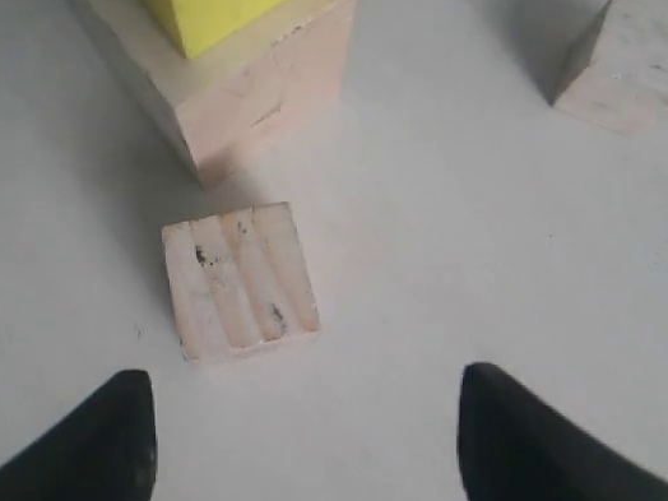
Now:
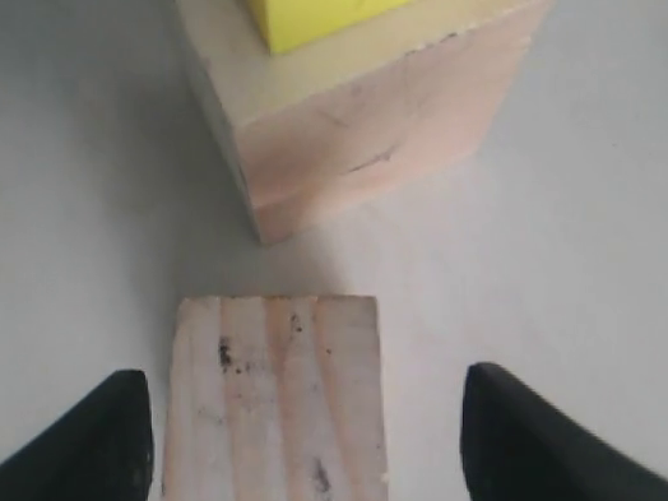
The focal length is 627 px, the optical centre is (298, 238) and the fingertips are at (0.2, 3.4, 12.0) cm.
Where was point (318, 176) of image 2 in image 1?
[234, 132]
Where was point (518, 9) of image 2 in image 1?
[336, 4]
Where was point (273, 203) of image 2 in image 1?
[208, 156]
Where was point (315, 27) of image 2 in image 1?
[212, 37]
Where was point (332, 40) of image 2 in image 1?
[223, 43]
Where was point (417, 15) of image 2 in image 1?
[274, 18]
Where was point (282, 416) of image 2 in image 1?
[245, 284]
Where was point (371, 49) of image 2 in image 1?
[249, 45]
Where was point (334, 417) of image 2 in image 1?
[278, 278]
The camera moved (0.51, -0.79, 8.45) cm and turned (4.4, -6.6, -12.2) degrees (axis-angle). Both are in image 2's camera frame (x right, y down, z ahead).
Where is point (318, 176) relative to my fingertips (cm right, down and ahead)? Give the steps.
In image 1: (234, 132)
Lens distortion: small
Without the rotation = (234, 132) rotated by (-4.4, 6.6, 12.2) degrees = (325, 178)
Disparity in x = 325 − 318 = 7 px, too small to triangulate
Estimated depth ≈ 17.6 cm
Right of the camera = (x − centre x) × depth ÷ focal length = (318 − 298) × 17.6 ÷ 627 = 0.6 cm
Down from the camera = (y − centre y) × depth ÷ focal length = (176 − 238) × 17.6 ÷ 627 = -1.7 cm
From the fingertips = (right, down, depth) − fingertips = (0.6, -1.7, 17.6) − (0.2, 3.4, 12.0) = (0.4, -5.1, 5.6) cm
Would the fingertips close on that exact spot? no
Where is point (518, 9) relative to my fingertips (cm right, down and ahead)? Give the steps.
In image 1: (336, 4)
Lens distortion: small
Without the rotation = (336, 4) rotated by (-4.4, 6.6, 12.2) degrees = (451, 74)
Disparity in x = 451 − 518 = -67 px
Pixels from centre = 451 − 298 = 153 px
Depth = (focal length × move right − pixels from centre × move ahead) ÷ disparity = (627 × 0.51 − 153 × 8.45) ÷ (-67) = (319.77 − 1292.85) ÷ (-67) = -973.08 ÷ (-67) = 14.5 cm
Right of the camera = (x − centre x) × depth ÷ focal length = (518 − 298) × 14.5 ÷ 627 = 5.1 cm
Down from the camera = (y − centre y) × depth ÷ focal length = (9 − 238) × 14.5 ÷ 627 = -5.3 cm
From the fingertips = (right, down, depth) − fingertips = (5.1, -5.3, 14.5) − (0.2, 3.4, 12.0) = (4.9, -8.7, 2.5) cm
Would the fingertips close on that exact spot? no
